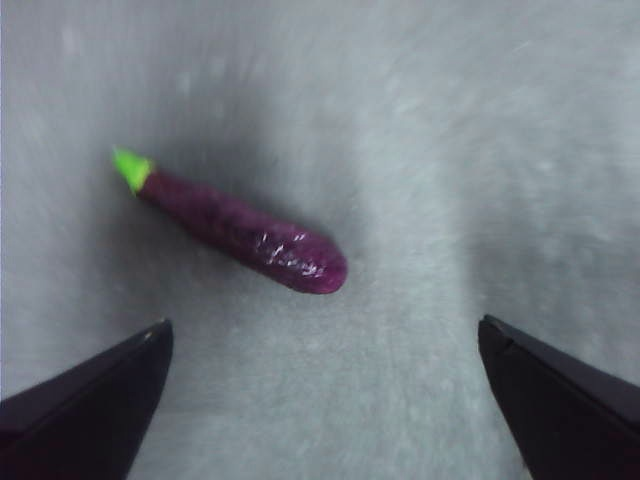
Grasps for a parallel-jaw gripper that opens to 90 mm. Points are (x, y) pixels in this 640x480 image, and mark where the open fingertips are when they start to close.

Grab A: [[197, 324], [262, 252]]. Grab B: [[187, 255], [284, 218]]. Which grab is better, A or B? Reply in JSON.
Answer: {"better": "B", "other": "finger_hits_object"}

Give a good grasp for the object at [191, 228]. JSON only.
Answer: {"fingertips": [[205, 267], [243, 198]]}

